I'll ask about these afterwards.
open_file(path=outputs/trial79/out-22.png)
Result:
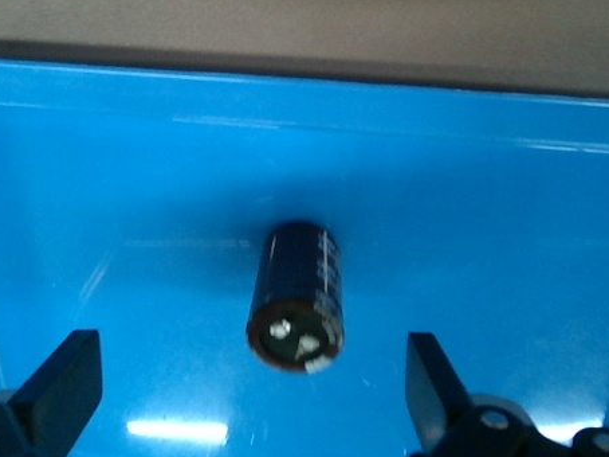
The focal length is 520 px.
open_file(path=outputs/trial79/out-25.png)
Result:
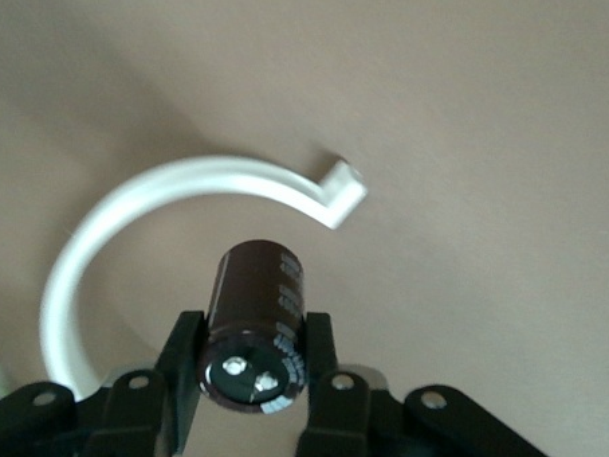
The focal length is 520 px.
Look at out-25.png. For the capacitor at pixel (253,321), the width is 26 millimetres.
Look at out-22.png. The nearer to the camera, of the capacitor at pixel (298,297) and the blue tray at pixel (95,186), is the capacitor.
